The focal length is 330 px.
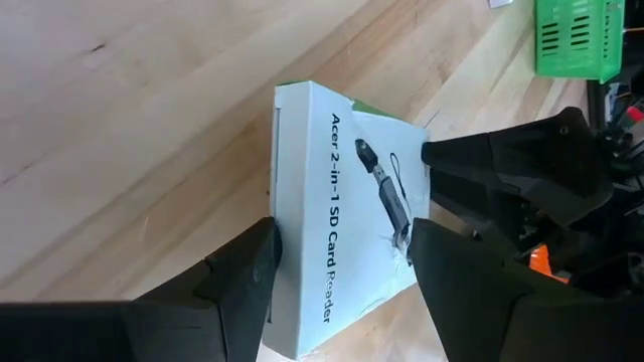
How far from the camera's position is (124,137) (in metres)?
0.098

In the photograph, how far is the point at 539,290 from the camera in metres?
0.061

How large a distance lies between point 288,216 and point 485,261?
53mm

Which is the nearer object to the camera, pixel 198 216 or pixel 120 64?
pixel 120 64

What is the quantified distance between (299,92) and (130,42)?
53 mm

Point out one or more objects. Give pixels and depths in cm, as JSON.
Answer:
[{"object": "box", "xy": [352, 202], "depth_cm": 11.3}]

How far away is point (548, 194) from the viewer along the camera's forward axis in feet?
0.458

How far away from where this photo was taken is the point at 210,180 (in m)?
0.120

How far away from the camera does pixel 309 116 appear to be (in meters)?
0.095

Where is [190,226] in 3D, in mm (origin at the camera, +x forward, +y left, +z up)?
(116, 46, -16)

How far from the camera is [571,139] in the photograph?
0.421 ft

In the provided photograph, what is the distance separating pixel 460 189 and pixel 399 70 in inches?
3.45

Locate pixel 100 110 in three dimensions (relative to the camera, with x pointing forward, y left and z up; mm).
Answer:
(93, 63, 20)

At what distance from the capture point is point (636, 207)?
132 millimetres

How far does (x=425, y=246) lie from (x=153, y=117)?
9.2 centimetres

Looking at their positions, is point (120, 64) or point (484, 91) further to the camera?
point (484, 91)

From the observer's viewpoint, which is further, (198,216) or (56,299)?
(198,216)

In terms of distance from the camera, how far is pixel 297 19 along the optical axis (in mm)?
144
